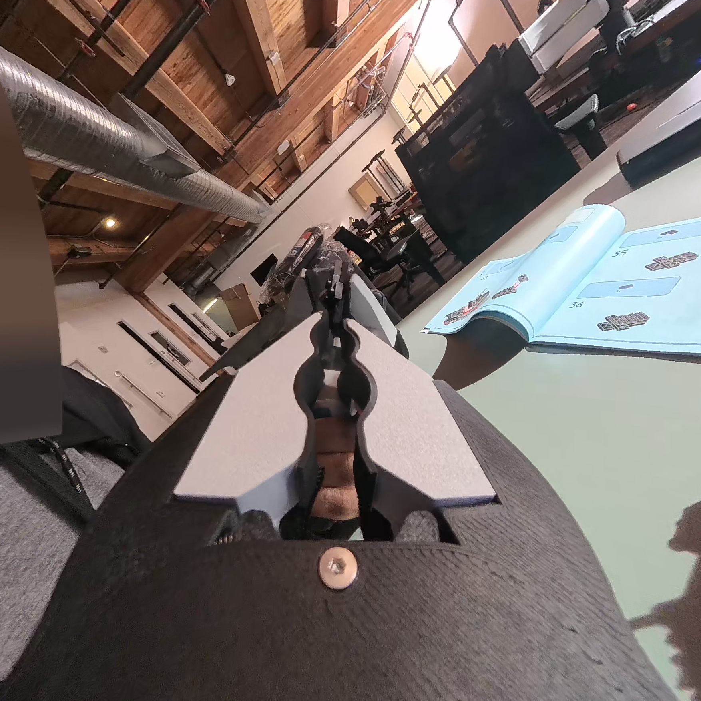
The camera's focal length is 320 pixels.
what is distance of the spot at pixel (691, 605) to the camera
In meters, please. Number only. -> 0.110
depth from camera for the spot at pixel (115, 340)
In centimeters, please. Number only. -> 446.3
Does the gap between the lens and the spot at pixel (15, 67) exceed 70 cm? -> Yes.
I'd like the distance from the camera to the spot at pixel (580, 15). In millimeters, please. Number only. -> 866
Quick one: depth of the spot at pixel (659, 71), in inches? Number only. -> 33.8
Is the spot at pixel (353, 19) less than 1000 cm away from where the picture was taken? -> Yes.
